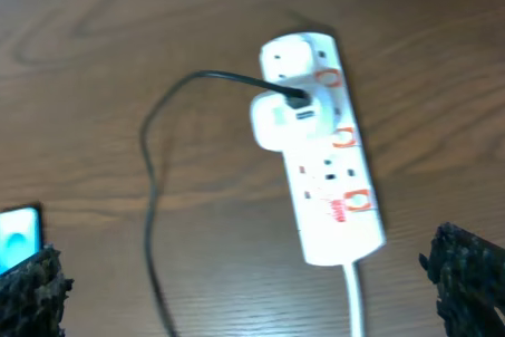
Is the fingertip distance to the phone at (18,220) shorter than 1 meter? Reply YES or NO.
YES.
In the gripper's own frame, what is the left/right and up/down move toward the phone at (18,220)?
Left 0.269 m / down 0.213 m.
